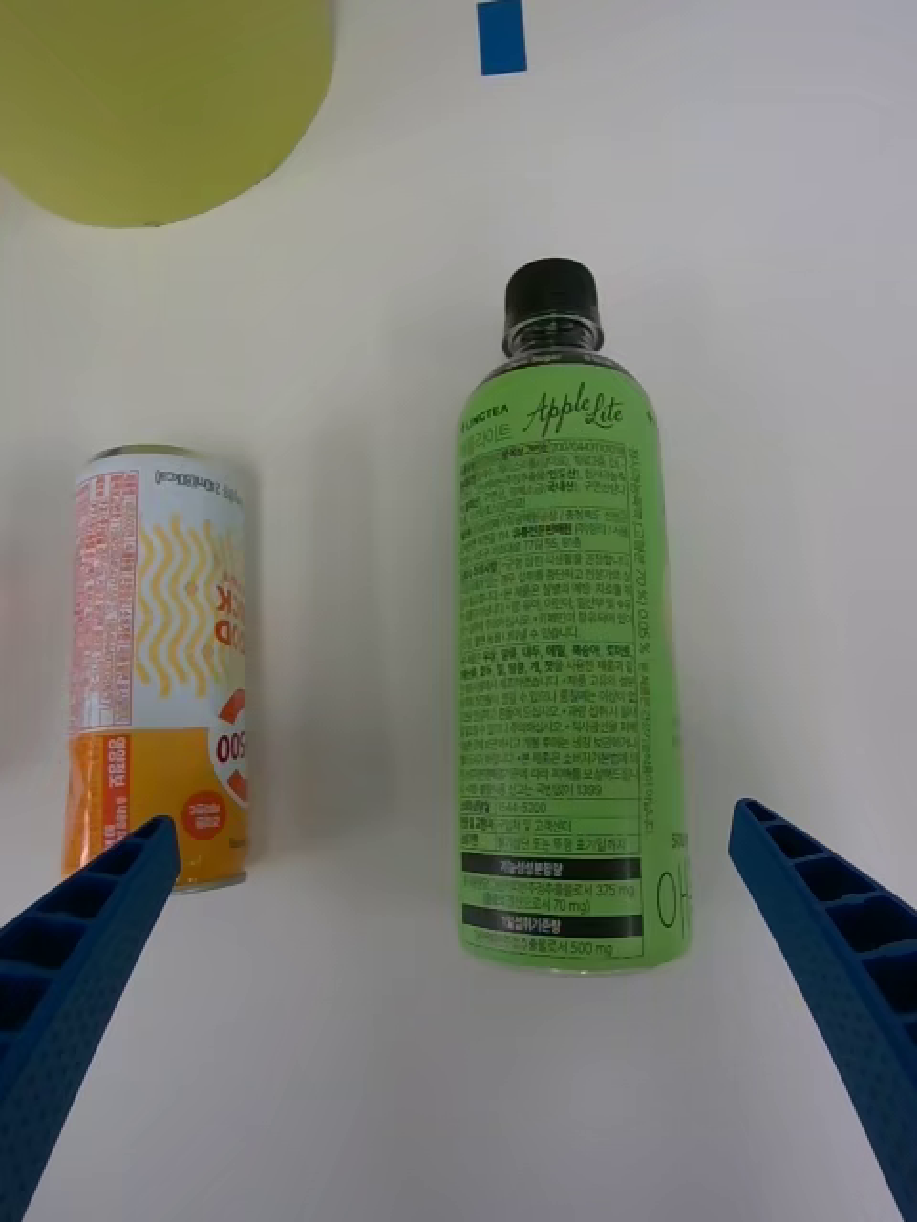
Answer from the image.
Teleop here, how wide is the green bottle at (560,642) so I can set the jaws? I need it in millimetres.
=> The green bottle at (560,642): about 59 mm.
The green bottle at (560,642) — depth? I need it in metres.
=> Depth: 0.190 m.
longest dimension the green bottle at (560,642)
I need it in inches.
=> I make the green bottle at (560,642) about 8.0 in.
